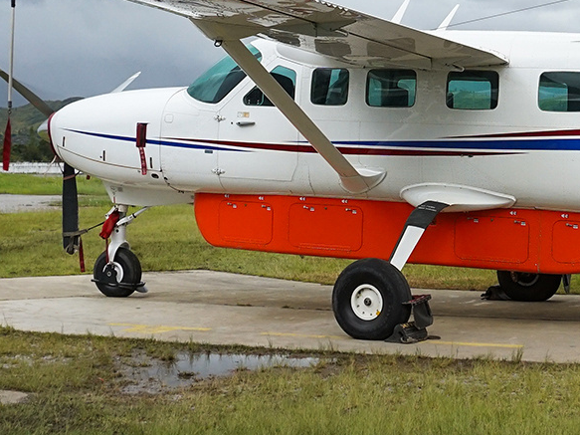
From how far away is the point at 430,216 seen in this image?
11.0 metres

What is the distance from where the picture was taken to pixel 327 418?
672 centimetres

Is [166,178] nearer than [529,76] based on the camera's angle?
No

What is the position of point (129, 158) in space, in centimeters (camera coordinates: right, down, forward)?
(-199, -79, 1363)

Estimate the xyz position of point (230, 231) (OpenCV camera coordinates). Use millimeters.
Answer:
(-702, 156, 13190)

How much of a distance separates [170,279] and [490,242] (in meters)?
6.24

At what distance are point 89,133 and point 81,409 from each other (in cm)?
701

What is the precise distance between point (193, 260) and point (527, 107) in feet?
30.1

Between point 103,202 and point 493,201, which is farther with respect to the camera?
point 103,202

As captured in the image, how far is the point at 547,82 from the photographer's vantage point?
10776 millimetres

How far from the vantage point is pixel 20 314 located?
41.2 feet

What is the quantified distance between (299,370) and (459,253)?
340 cm

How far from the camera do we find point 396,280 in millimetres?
10463

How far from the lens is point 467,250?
11.6 m

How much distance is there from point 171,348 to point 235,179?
319 cm

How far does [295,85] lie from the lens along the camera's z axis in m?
12.3

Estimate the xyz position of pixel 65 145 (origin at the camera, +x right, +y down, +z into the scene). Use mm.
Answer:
(-2922, -1004, 14331)

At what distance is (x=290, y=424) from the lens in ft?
21.6

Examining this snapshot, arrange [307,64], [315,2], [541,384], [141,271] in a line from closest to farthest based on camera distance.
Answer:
1. [541,384]
2. [315,2]
3. [307,64]
4. [141,271]

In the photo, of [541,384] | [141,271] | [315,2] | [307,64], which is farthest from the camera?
[141,271]

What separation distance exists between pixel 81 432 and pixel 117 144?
744 centimetres

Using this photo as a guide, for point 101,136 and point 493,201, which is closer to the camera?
point 493,201

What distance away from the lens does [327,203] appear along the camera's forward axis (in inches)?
490
